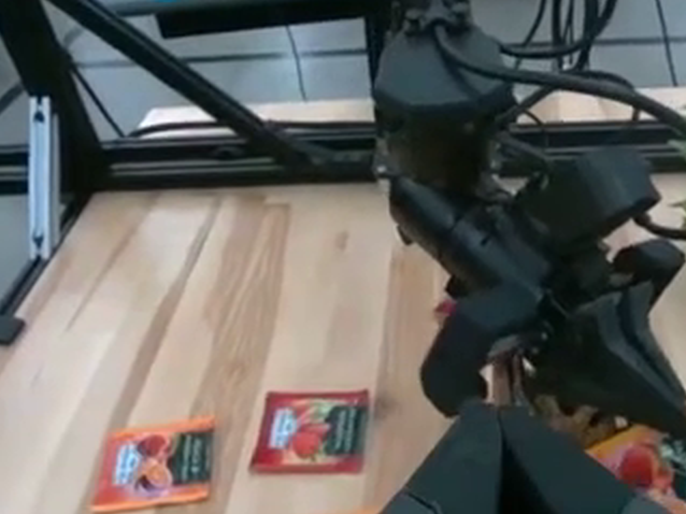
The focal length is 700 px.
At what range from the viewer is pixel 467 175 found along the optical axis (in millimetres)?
357

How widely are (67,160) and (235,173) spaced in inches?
6.55

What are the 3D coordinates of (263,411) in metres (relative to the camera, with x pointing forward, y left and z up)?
(0.500, 0.055, -0.110)

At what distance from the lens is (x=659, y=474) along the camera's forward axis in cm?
31.5

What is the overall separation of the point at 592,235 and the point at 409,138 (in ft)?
0.331

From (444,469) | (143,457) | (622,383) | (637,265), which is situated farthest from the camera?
(143,457)

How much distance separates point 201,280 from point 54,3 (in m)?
0.265

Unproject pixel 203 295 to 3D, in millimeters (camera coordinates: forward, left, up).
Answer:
(611, 116, -34)

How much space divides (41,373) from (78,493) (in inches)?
5.12

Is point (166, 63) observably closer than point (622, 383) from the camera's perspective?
No

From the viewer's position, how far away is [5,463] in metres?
0.499

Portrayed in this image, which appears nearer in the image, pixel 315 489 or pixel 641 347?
pixel 641 347

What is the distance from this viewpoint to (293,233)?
0.664 metres

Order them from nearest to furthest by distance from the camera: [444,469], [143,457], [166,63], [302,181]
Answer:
[444,469] → [143,457] → [166,63] → [302,181]

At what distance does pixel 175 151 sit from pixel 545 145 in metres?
0.388

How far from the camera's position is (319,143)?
746 mm

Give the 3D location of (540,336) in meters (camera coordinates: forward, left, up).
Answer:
(0.332, -0.097, -0.039)

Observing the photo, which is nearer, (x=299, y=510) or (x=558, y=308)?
(x=558, y=308)

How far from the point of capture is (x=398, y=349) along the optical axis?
0.528 meters

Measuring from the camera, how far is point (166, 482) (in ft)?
1.518

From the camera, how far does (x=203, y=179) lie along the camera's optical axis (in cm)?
74.4

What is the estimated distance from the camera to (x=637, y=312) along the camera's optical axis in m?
0.344

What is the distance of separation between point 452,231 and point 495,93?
0.079m
